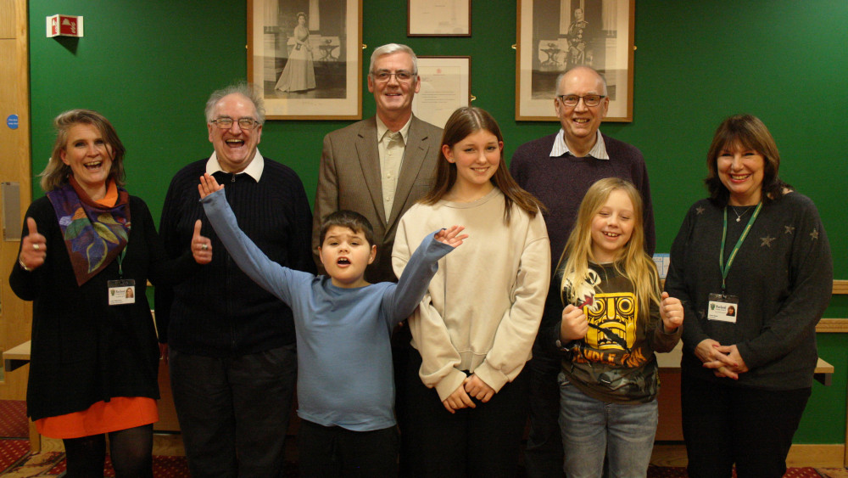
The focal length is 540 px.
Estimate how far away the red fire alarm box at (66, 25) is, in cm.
313.3
